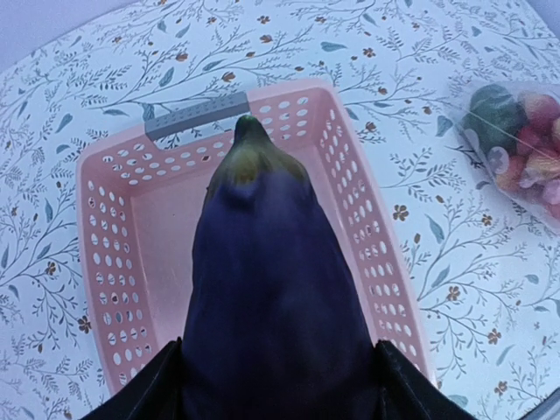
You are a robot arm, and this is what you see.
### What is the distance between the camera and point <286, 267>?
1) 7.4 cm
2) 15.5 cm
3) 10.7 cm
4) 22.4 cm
1

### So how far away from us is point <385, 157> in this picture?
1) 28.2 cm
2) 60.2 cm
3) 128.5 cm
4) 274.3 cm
1

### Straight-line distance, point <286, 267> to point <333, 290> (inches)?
0.6 in

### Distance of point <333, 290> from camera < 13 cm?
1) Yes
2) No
1

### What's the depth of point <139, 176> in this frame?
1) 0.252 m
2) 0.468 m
1

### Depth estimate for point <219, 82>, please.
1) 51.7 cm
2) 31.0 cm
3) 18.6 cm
2

